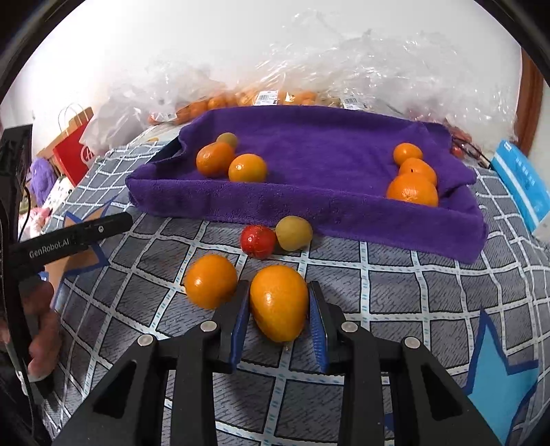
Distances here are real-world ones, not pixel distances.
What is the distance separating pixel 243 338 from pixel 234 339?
1.3 cm

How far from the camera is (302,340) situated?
10.6 centimetres

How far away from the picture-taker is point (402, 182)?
5.41 inches

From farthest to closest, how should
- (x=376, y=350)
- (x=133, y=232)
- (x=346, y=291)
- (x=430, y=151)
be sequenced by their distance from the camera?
(x=430, y=151), (x=133, y=232), (x=346, y=291), (x=376, y=350)

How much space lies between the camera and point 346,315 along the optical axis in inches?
4.52

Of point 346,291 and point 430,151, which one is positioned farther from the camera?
point 430,151

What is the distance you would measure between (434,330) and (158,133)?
0.52m

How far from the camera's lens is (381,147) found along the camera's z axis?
0.771 feet

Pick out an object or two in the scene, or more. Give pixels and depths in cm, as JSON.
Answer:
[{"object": "towel", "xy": [309, 144], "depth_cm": 24.8}]

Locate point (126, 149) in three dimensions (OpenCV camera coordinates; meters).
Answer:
(-0.314, -0.173, 0.325)

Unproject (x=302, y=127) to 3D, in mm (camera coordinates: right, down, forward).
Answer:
(33, -153, 277)

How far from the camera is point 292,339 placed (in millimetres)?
100

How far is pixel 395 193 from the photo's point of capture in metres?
0.14

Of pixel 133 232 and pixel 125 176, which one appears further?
pixel 125 176

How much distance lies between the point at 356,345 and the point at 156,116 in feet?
1.73

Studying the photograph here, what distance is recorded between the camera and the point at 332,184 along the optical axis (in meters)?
0.19

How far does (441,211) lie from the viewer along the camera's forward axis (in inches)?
4.62

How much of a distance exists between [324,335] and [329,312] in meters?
0.01
